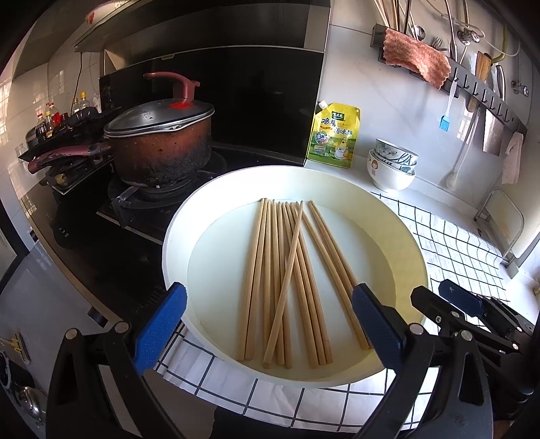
**distance camera the round cream basin at 410,243
Give it in cm.**
Approx. 22.0cm.

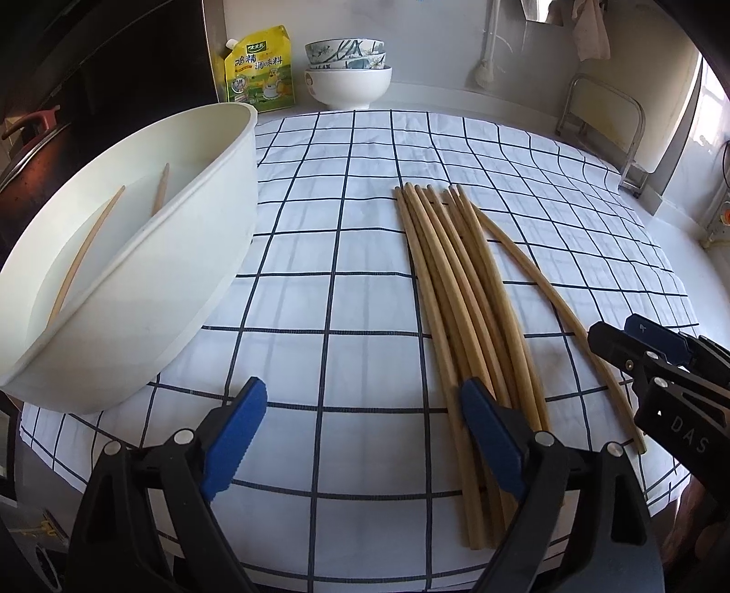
**distance camera the large white basin at 150,292
Give it in cm.**
Approx. 8.4cm.

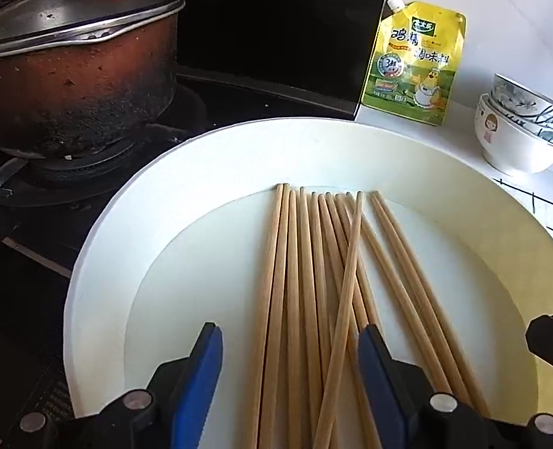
**distance camera the spot at pixel 70,212
Give it in cm.**
Approx. 24.4cm.

